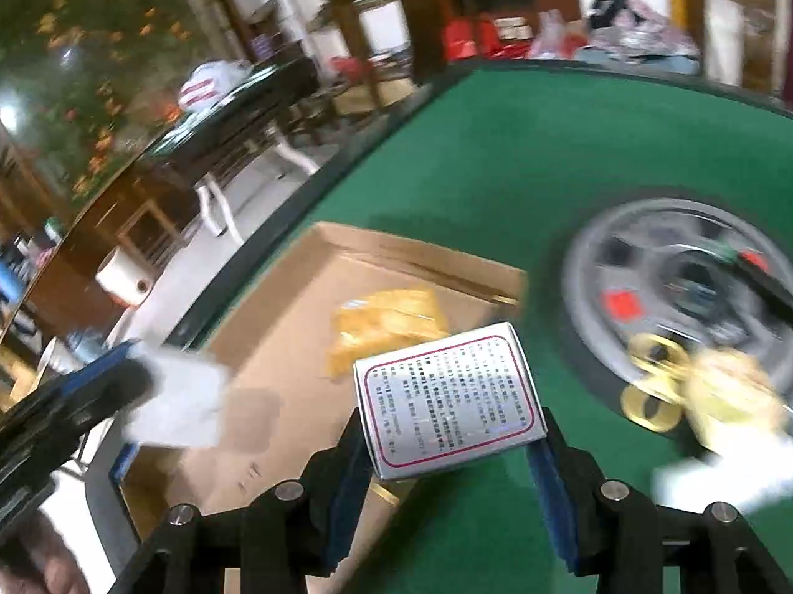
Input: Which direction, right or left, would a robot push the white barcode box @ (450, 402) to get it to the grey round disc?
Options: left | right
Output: right
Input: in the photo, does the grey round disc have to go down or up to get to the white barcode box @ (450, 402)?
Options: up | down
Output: down
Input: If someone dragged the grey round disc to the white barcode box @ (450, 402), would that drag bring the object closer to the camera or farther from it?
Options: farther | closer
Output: closer
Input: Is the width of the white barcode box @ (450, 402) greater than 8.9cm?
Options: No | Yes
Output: No
